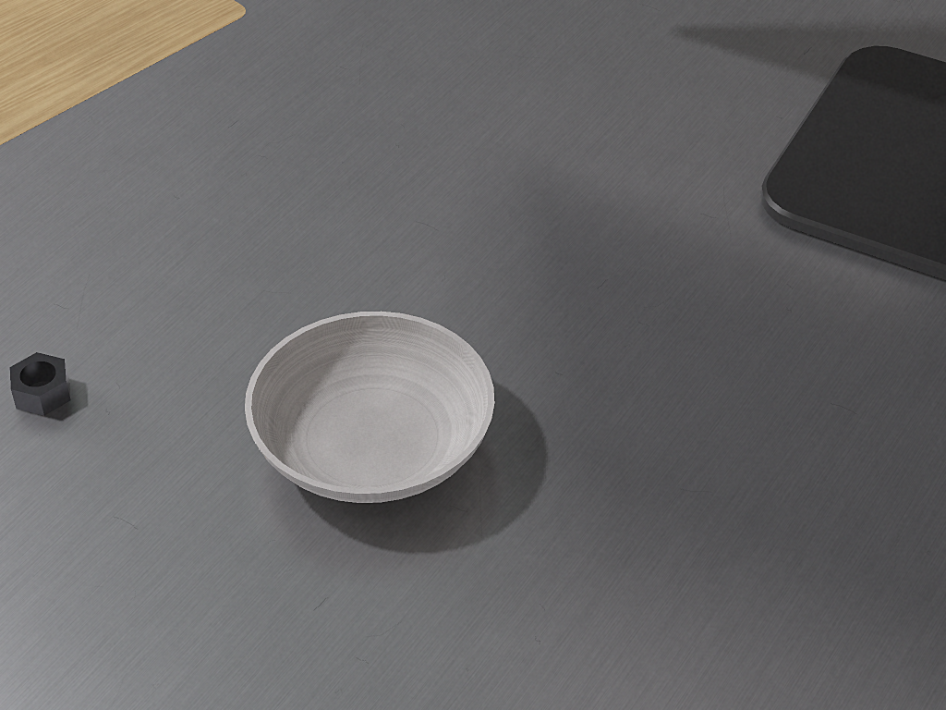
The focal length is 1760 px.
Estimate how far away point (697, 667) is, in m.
0.73
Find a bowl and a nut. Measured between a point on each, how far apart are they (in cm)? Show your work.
Bowl: pixel (369, 406), depth ≈ 82.8 cm
Nut: pixel (37, 373), depth ≈ 84.1 cm
Offset across the image ≈ 16.0 cm
Depth offset = 84.1 - 82.8 = 1.3 cm
Distance = √(offset across the image² + depth offset²) = √(16.0² + 1.3²) = 16.1 cm
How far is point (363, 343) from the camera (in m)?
0.84
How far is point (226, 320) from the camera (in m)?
0.88
